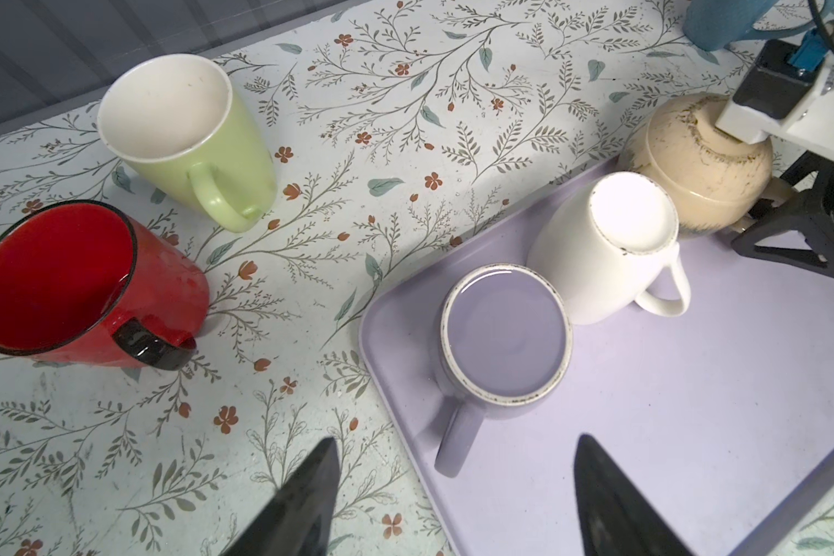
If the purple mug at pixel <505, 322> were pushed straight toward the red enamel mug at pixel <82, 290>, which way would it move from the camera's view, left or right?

left

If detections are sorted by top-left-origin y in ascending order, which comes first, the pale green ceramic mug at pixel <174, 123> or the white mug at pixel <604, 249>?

the pale green ceramic mug

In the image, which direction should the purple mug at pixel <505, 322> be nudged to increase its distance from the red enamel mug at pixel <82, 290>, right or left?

right

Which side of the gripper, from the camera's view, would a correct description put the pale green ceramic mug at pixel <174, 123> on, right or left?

left

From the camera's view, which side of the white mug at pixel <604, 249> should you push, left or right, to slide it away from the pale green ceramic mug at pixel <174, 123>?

left

